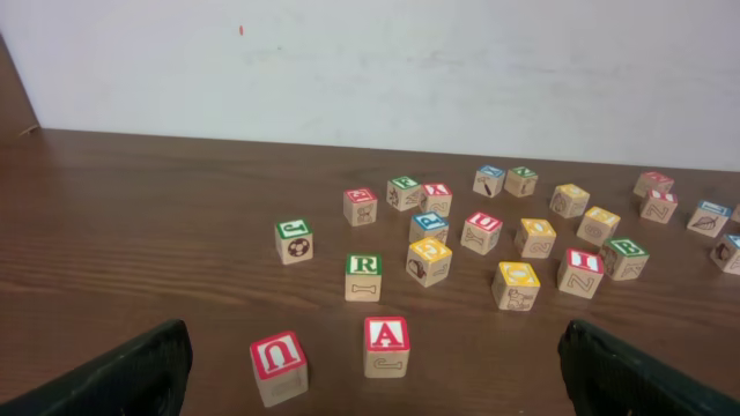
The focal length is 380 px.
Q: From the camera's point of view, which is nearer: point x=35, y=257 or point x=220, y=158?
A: point x=35, y=257
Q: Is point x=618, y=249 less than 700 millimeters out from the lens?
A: yes
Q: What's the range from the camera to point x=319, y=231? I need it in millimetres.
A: ~412 millimeters
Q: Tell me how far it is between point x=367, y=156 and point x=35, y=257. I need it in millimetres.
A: ~410 millimeters
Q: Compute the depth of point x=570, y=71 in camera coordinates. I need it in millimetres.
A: ~552 millimeters
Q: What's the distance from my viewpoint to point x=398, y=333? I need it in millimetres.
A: ~264 millimeters
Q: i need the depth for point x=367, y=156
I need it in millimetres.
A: ~588 millimeters
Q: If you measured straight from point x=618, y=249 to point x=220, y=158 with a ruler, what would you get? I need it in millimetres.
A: ~516 millimeters
